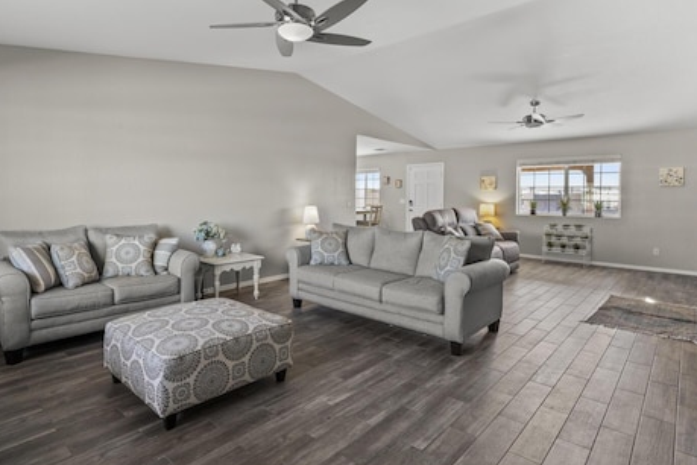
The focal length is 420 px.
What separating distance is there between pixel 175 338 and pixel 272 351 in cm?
63

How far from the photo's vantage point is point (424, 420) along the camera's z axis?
8.33 ft

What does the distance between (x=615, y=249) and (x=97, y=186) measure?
8.11 meters

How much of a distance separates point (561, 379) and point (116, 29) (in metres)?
4.57

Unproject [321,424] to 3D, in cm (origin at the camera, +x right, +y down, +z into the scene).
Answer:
(-16, 107, 246)

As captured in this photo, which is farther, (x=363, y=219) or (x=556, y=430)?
(x=363, y=219)

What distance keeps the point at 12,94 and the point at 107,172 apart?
1065mm

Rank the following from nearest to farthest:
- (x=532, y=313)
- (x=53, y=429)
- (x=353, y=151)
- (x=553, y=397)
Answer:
(x=53, y=429) < (x=553, y=397) < (x=532, y=313) < (x=353, y=151)

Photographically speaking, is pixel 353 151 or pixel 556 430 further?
pixel 353 151

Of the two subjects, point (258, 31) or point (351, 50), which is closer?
point (258, 31)

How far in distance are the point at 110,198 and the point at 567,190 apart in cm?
766

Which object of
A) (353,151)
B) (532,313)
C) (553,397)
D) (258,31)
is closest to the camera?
(553,397)

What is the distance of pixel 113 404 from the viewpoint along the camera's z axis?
2624 mm

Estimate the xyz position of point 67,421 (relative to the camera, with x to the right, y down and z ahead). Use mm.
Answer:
(-1621, 1079, 2436)

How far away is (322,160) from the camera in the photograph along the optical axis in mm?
6511

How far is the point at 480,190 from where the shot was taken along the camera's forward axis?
9121 millimetres

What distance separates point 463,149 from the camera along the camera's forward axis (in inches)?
366

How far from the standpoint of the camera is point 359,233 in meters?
4.73

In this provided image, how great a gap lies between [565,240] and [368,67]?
496 cm

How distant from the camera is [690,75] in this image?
4.99 metres

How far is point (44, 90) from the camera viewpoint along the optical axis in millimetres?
3862

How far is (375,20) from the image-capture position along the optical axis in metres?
3.77

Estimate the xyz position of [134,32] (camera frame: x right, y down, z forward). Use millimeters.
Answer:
(-1981, -1847, 3641)
